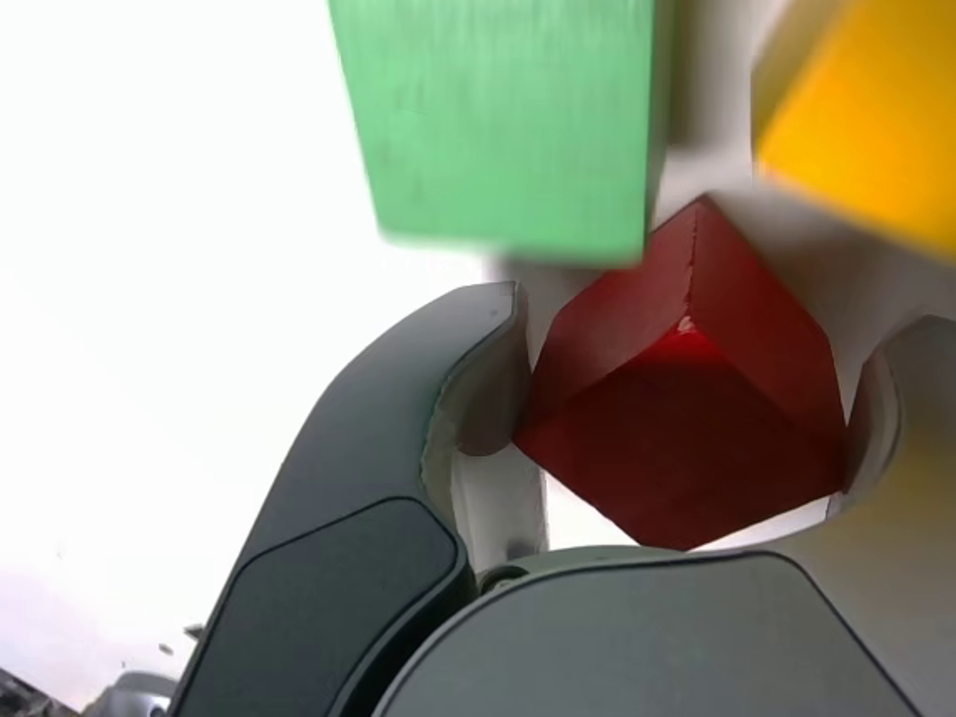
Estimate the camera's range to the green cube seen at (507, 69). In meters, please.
Approx. 0.080 m
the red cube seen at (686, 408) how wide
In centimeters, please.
Approx. 5.5 cm
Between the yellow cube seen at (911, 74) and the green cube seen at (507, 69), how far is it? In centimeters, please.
Approx. 4.5 cm
